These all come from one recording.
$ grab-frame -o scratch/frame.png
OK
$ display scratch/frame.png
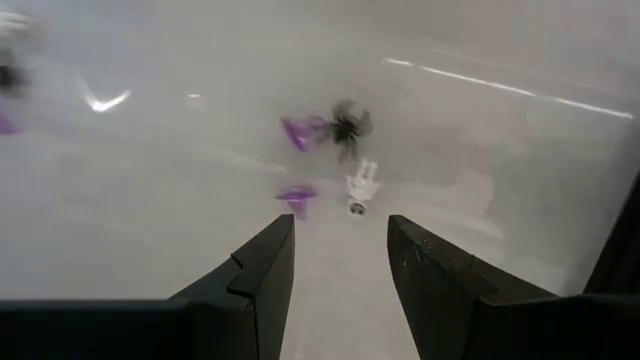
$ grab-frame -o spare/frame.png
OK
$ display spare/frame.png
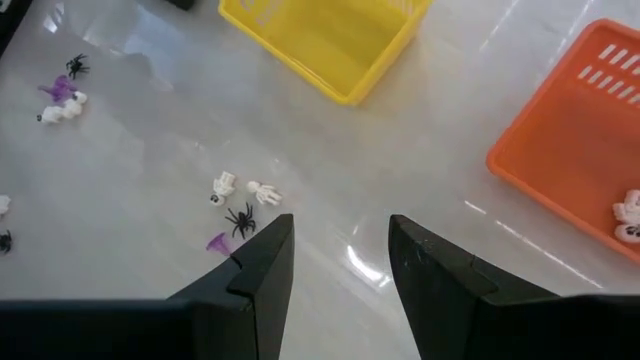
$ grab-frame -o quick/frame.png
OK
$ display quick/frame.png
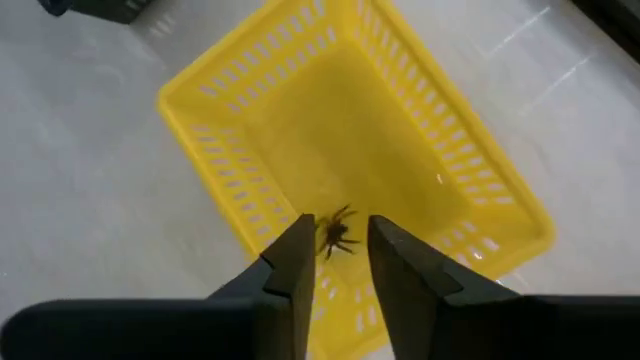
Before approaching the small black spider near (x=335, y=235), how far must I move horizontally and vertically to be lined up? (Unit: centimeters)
0.1 centimetres to the left, 4.4 centimetres down.
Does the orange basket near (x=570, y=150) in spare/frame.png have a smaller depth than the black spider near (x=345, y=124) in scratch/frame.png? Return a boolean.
False
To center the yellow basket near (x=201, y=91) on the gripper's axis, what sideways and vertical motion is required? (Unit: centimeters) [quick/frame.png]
7.0 centimetres to the left, 3.9 centimetres up.
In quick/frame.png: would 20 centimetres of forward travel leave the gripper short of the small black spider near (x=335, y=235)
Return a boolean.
False
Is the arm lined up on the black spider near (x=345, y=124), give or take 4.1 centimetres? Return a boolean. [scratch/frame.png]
True
